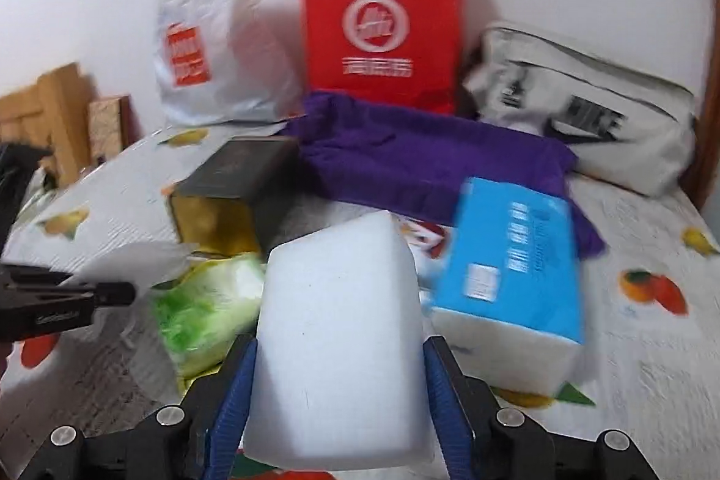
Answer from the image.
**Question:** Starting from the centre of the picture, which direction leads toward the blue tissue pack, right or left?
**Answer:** right

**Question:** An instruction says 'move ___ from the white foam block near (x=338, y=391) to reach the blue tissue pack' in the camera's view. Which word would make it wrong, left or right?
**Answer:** left

